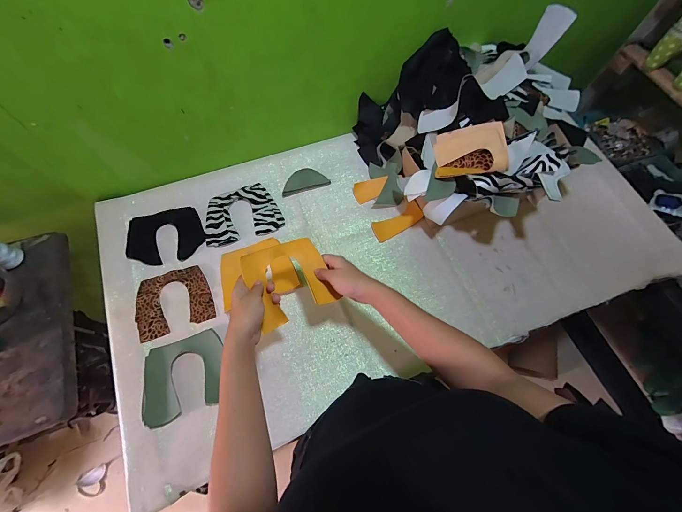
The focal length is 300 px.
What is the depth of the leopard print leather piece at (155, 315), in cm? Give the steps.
Endpoints: (134, 319), (211, 292)
Physical size: about 16.1 cm
Size in the image = sqrt((211 - 134)^2 + (319 - 292)^2) = 82 px
Depth = focal length * physical size / size in the image = 300 * 16.1 / 82 = 58.9 cm
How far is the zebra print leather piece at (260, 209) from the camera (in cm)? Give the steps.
Endpoints: (204, 229), (279, 209)
Physical size: about 17.4 cm
Size in the image = sqrt((279 - 204)^2 + (229 - 209)^2) = 78 px
Depth = focal length * physical size / size in the image = 300 * 17.4 / 78 = 66.9 cm
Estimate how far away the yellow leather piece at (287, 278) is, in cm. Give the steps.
Endpoints: (262, 333), (341, 295)
Physical size: about 14.3 cm
Size in the image = sqrt((341 - 262)^2 + (333 - 295)^2) = 88 px
Depth = focal length * physical size / size in the image = 300 * 14.3 / 88 = 48.8 cm
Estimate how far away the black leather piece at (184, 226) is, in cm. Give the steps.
Endpoints: (125, 249), (205, 234)
Physical size: about 17.4 cm
Size in the image = sqrt((205 - 125)^2 + (249 - 234)^2) = 81 px
Depth = focal length * physical size / size in the image = 300 * 17.4 / 81 = 64.4 cm
